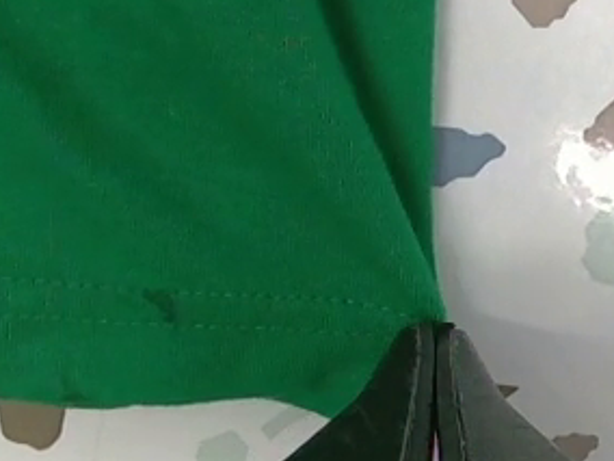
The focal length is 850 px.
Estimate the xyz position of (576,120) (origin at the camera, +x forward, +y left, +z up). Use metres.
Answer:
(0.140, -0.045, 0.019)

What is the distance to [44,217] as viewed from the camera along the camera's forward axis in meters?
0.154

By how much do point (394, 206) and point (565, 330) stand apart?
0.042m

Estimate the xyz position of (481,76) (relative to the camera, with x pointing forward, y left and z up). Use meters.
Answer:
(0.140, -0.029, 0.026)

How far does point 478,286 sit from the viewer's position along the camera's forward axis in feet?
0.502

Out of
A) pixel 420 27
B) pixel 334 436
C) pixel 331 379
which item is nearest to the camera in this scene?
pixel 334 436

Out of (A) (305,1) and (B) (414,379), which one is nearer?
(B) (414,379)

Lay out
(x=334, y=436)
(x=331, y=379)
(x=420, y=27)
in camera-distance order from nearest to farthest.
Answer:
(x=334, y=436)
(x=420, y=27)
(x=331, y=379)

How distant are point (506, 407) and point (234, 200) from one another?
0.063 m

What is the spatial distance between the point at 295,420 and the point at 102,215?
0.054 metres

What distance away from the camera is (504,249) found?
150mm

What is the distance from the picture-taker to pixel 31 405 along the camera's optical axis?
177 mm

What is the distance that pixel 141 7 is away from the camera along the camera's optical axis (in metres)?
0.141

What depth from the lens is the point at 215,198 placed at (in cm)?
14.8

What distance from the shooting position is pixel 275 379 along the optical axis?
157 millimetres

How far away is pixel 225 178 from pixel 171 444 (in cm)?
6.1

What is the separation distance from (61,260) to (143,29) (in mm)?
43

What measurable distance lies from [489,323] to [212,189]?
55 millimetres

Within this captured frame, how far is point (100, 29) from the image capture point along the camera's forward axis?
143 millimetres

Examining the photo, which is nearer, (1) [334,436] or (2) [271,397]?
(1) [334,436]

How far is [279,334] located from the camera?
152 mm

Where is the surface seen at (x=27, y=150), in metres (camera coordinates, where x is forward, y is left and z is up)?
(0.150, 0.046, 0.013)

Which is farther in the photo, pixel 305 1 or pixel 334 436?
pixel 305 1
